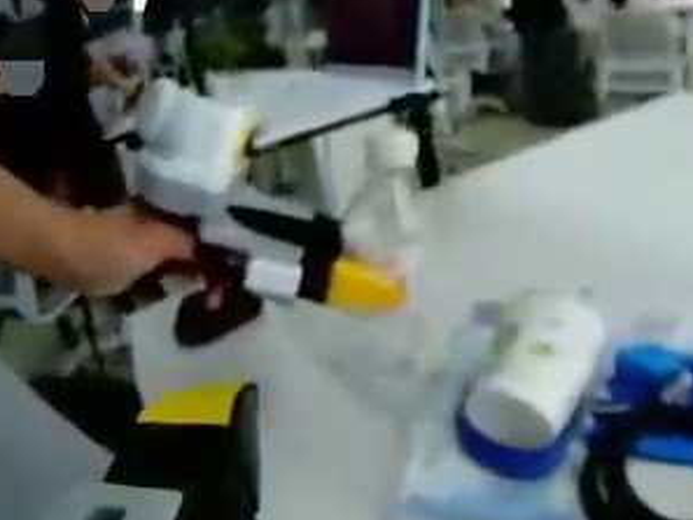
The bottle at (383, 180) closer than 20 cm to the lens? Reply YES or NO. NO
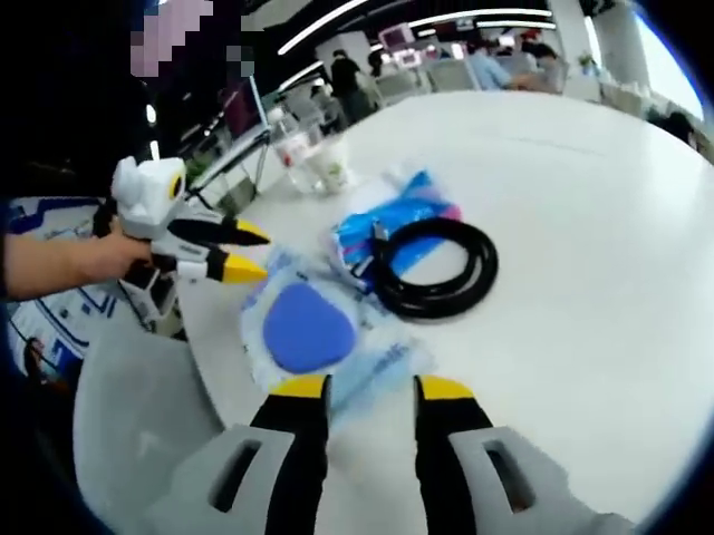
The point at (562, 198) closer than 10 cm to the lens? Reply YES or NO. NO
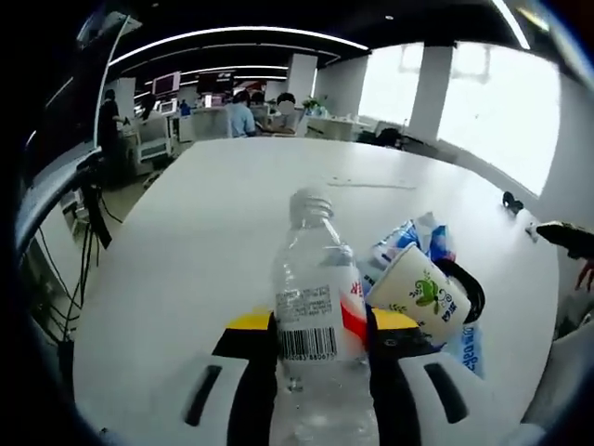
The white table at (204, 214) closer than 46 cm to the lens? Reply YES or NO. YES
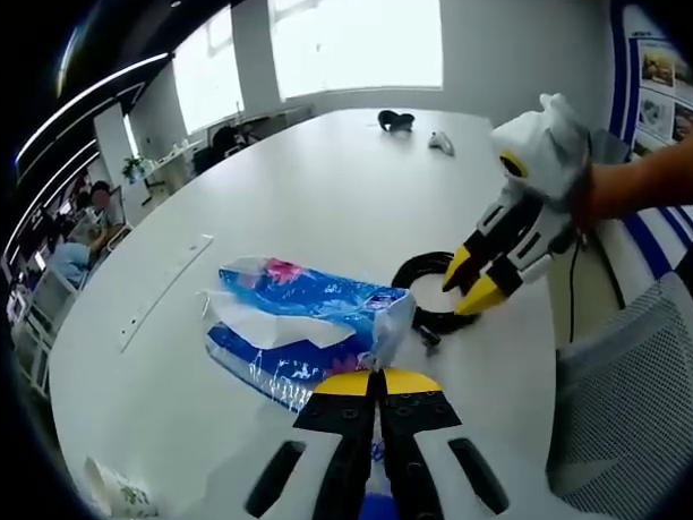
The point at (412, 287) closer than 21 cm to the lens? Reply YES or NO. NO
